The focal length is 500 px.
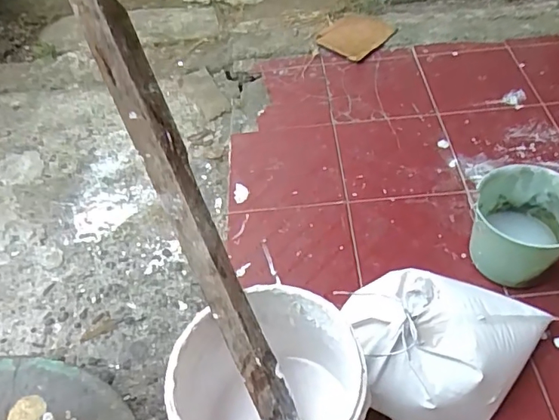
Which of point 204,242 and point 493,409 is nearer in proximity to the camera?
point 204,242

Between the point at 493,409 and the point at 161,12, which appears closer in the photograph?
the point at 493,409

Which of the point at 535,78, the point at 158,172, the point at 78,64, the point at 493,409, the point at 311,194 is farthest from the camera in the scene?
the point at 78,64

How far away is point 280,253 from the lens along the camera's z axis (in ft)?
2.547

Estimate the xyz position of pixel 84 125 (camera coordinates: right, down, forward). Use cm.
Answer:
(-43.5, -19.0, 114.3)

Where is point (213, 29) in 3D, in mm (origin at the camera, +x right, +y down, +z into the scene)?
(-169, -465, 1304)

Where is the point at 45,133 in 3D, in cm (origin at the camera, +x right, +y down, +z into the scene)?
(-51.7, -16.9, 113.3)

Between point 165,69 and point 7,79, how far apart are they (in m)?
0.435

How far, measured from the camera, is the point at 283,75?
111.1 centimetres

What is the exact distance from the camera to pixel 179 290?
0.805m

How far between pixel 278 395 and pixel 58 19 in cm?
135.7

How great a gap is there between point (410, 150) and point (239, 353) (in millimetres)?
553

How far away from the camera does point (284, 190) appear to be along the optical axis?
0.872 meters

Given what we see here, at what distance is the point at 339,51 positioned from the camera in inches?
45.16

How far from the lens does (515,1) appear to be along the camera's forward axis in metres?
1.256

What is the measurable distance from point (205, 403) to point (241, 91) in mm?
738

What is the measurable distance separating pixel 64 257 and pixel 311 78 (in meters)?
0.608

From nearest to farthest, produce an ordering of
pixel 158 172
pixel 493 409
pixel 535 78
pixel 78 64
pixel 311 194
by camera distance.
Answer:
pixel 158 172
pixel 493 409
pixel 311 194
pixel 535 78
pixel 78 64

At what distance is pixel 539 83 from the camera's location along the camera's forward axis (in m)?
1.012

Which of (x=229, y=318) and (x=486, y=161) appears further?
(x=486, y=161)

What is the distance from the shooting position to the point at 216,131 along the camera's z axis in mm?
1050

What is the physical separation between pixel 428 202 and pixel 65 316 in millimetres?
614

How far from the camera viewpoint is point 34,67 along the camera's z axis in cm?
132.8
